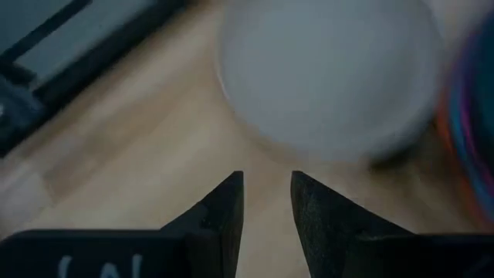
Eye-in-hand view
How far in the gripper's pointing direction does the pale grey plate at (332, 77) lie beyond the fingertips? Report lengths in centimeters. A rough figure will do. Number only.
11

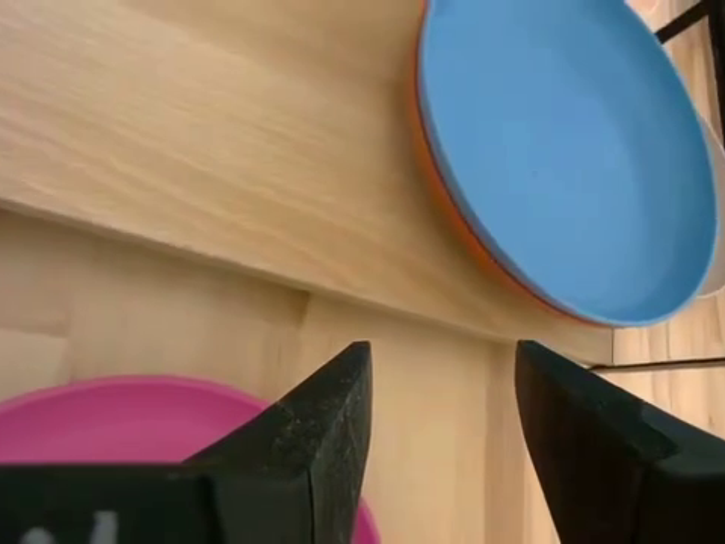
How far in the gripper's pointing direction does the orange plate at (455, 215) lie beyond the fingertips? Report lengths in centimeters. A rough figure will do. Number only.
11

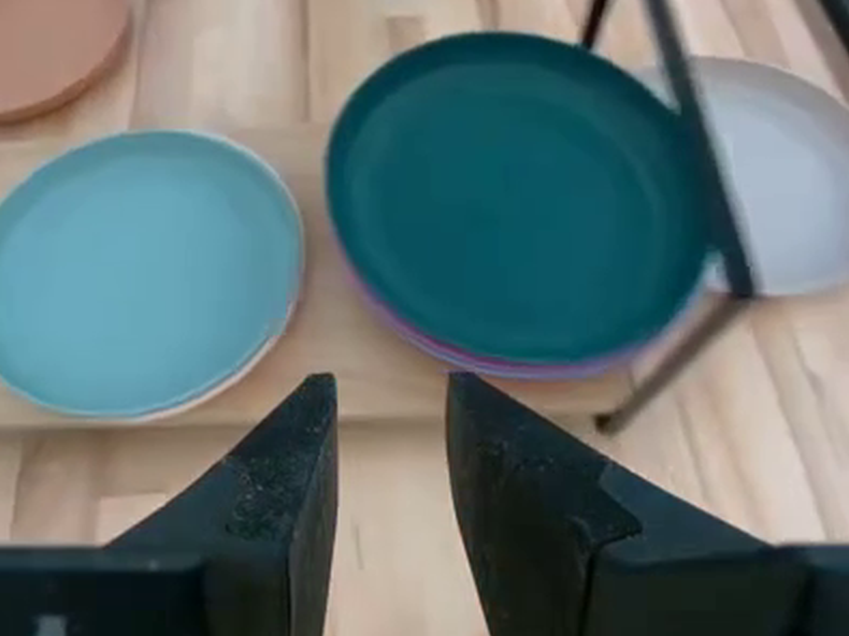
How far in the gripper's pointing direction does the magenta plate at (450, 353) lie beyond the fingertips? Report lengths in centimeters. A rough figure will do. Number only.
20

